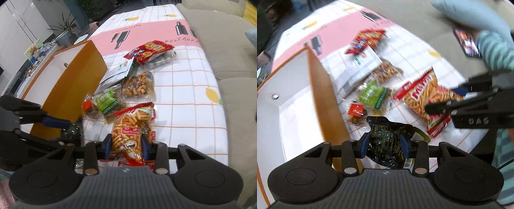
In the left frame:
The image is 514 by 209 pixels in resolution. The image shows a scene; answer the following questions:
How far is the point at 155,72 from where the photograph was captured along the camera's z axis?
292mm

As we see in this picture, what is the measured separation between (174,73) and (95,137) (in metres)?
0.241

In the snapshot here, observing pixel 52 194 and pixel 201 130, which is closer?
pixel 52 194

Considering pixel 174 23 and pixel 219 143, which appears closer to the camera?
pixel 219 143

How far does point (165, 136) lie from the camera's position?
0.206 metres

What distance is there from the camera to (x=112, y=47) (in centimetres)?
45.1

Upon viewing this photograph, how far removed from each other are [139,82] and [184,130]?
0.454 ft

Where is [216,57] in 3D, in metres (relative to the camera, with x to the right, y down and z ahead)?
(0.272, -0.154, 0.259)

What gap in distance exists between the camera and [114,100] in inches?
9.13

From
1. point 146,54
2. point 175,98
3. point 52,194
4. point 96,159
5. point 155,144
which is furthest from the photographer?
point 146,54

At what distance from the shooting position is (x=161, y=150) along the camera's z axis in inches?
3.25

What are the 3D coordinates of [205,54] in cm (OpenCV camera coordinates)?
(23.7, -16.3, 27.7)

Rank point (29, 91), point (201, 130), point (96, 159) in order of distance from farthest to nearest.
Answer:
point (29, 91), point (201, 130), point (96, 159)

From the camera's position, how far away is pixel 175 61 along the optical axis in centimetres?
29.1

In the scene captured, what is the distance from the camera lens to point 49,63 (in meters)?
0.366

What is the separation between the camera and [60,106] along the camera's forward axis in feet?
0.743

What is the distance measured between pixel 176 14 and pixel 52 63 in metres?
0.695

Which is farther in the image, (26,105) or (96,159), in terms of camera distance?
(26,105)

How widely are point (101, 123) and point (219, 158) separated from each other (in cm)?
25.2

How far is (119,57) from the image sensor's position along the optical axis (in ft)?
1.268

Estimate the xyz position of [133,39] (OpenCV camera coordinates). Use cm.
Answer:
(2.8, -28.0, 42.9)

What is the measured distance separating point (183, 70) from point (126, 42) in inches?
11.24

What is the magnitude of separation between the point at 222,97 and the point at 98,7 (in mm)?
3407
